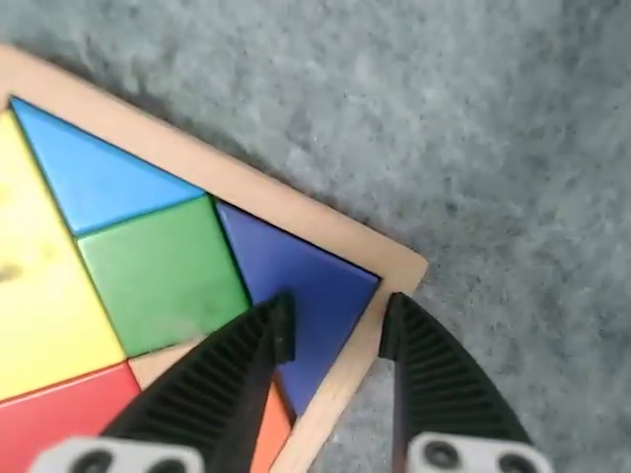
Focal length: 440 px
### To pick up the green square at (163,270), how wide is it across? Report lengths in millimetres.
35 millimetres

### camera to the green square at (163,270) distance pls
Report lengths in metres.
0.115 metres

